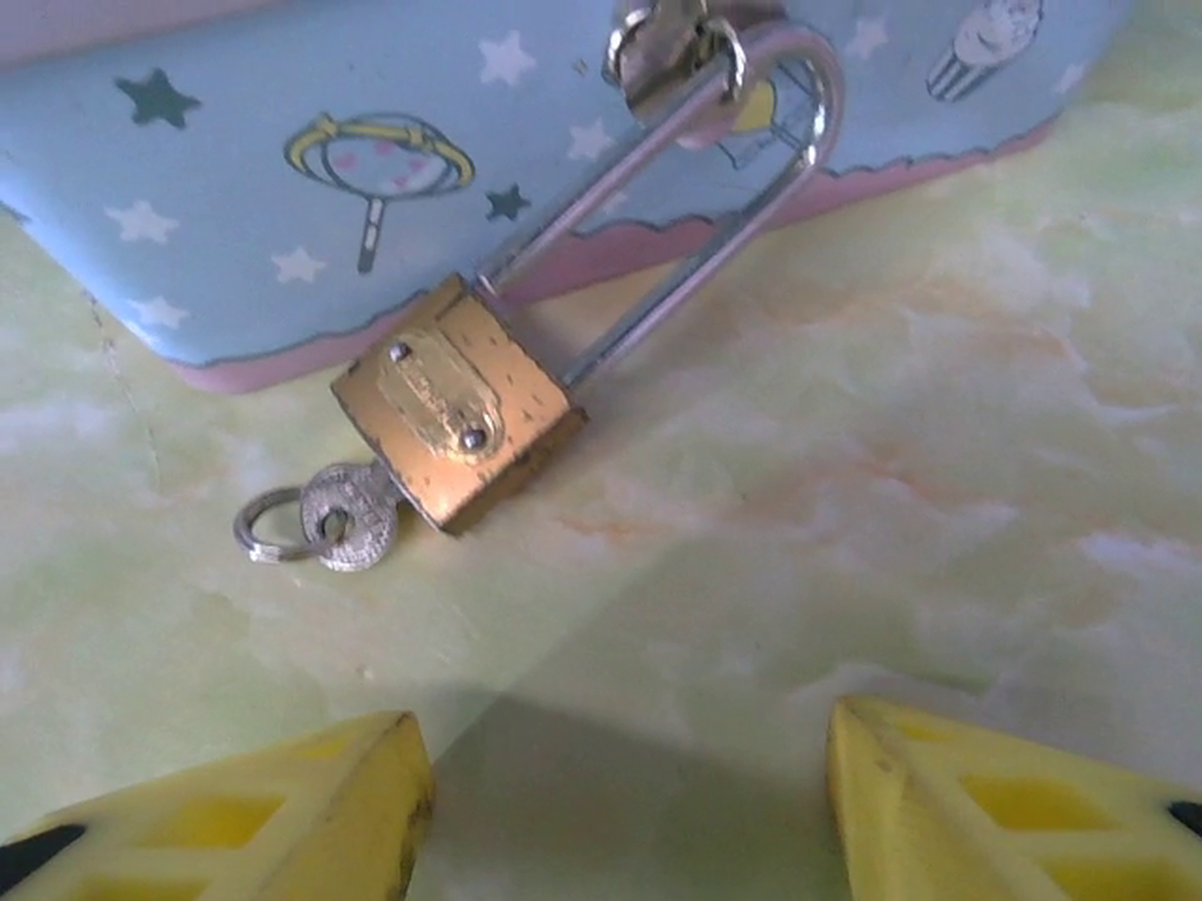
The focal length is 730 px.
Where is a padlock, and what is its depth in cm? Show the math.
Pixel: (461, 413)
Opposite edges: (375, 483), (828, 45)
Size in the image = √((828 − 375)² + (483 − 45)²) = 630 px
Actual size ≈ 8.6 cm
Depth = focal length × actual size ÷ size in the image = 730 × 8.6 ÷ 630 = 10.0 cm
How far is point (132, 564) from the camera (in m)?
0.107
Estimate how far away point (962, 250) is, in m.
0.129
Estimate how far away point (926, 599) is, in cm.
10.4
